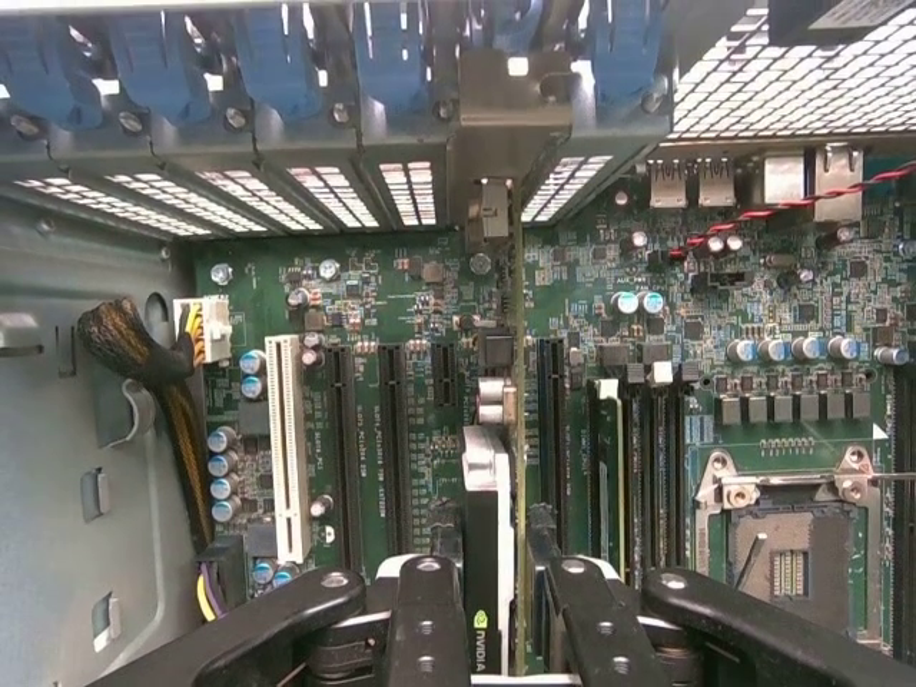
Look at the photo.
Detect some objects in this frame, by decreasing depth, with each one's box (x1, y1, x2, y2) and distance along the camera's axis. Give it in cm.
1. green computer motherboard: [195, 183, 913, 650], 22.3 cm
2. red wire: [668, 160, 916, 260], 19.7 cm
3. black cable bundle: [77, 298, 213, 552], 15.1 cm

